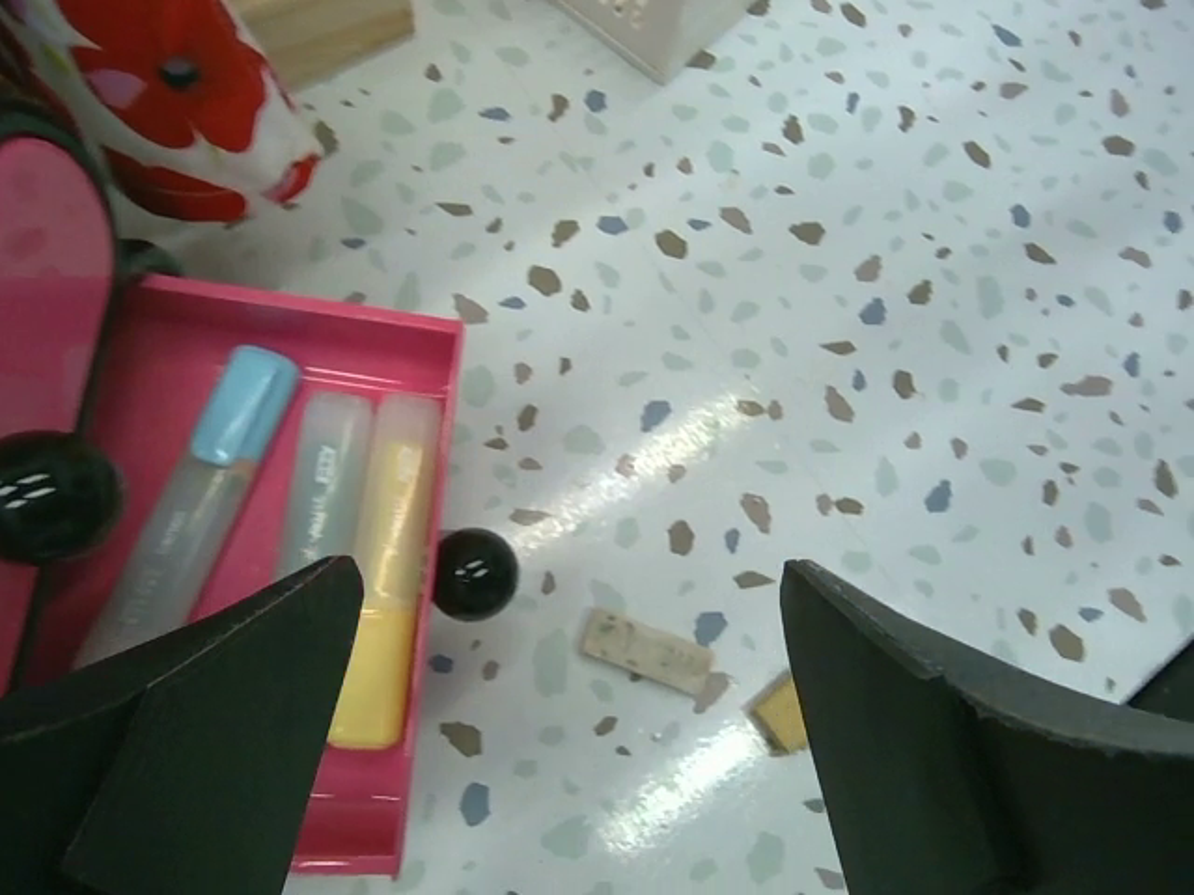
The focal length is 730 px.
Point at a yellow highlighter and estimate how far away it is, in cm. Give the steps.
Position in the image: (396, 511)
Opposite edges: (364, 749), (412, 396)
Apparent span = √((412 − 364)² + (749 − 396)²) = 356 px
True span ≈ 11.6 cm
Distance = focal length × true span ÷ apparent span = 730 × 11.6 ÷ 356 = 23.8 cm
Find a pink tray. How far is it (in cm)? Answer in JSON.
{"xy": [176, 330], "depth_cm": 24.8}
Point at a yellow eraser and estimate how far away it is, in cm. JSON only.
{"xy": [777, 713], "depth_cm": 30.4}
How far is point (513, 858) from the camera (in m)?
0.286
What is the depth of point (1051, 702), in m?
0.077
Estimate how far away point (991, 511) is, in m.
0.358
